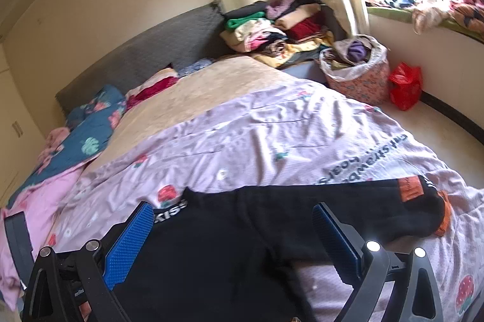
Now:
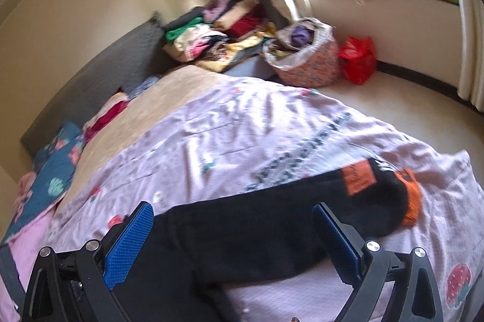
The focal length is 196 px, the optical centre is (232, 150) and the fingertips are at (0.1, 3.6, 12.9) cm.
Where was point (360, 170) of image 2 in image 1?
[412, 183]
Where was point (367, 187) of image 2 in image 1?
[417, 197]
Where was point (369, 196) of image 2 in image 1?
[417, 204]
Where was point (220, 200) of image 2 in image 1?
[294, 187]
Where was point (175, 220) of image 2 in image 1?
[246, 199]
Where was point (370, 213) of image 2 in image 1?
[417, 217]
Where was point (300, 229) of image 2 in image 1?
[365, 221]
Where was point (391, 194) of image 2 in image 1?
[434, 206]
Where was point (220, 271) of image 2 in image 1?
[296, 250]
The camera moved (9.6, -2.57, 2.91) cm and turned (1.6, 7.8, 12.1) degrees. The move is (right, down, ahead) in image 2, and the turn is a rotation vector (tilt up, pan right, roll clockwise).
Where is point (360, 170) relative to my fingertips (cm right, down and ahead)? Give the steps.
Same point in image 1: (412, 183)
Lens distortion: too large to triangulate
Estimated depth ≈ 22.2 cm
Right of the camera ≈ 17.2 cm
Down from the camera ≈ 2.8 cm
From the fingertips = (right, down, depth) - fingertips = (17.2, 2.8, 22.2) - (0.1, 3.6, 12.9) = (17.1, -0.8, 9.3) cm
Between the fingers? no
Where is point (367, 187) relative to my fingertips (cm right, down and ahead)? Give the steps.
Same point in image 1: (417, 197)
Lens distortion: too large to triangulate
Estimated depth ≈ 19.8 cm
Right of the camera ≈ 16.7 cm
Down from the camera ≈ 4.6 cm
From the fingertips = (right, down, depth) - fingertips = (16.7, 4.6, 19.8) - (0.1, 3.6, 12.9) = (16.6, 1.0, 6.9) cm
Between the fingers? no
